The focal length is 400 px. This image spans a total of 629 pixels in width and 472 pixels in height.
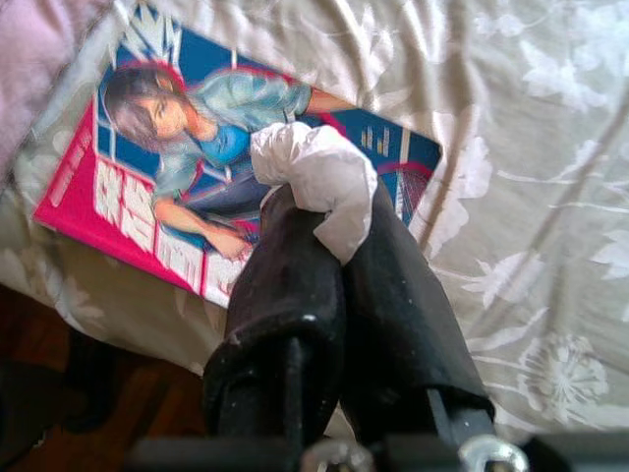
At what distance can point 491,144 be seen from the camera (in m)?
0.262

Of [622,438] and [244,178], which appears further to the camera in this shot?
[244,178]

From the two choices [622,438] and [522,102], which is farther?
[522,102]

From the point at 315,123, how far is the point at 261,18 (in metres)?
0.082

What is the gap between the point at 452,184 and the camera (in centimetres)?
25.6

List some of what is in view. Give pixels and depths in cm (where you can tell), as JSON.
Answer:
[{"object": "colourful magazine", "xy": [148, 156], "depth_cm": 23.4}, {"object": "pale flowered bed sheet", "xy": [530, 216], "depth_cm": 26.1}, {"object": "crumpled white paper wad", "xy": [316, 169]}]

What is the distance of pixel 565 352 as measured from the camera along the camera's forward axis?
10.13 inches

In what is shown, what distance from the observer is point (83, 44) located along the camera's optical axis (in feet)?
0.772

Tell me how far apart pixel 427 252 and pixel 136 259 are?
0.579 feet

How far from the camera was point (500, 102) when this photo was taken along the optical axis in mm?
265

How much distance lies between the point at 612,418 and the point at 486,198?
0.165 meters

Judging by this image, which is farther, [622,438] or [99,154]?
[99,154]

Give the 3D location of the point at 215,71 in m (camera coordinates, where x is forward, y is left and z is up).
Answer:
(0.240, 0.059, 0.097)

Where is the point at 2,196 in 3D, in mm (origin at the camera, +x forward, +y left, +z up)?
(234, 185, 21)

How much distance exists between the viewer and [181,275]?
0.760 ft

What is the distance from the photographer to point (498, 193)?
260mm

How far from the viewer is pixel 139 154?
0.234 meters

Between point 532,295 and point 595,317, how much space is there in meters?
0.046
